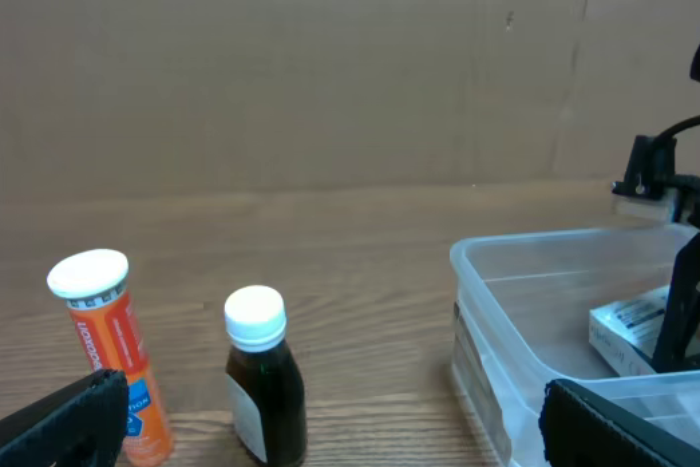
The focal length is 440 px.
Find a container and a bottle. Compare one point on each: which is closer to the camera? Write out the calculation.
Container: pixel (86, 280), depth ≈ 19.5 cm
Bottle: pixel (265, 379), depth ≈ 22.0 cm
Comparison: 19.5 < 22.0
Closer: container
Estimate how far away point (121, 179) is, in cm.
58.6
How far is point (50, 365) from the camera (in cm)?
33.0
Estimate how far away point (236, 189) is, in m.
0.607
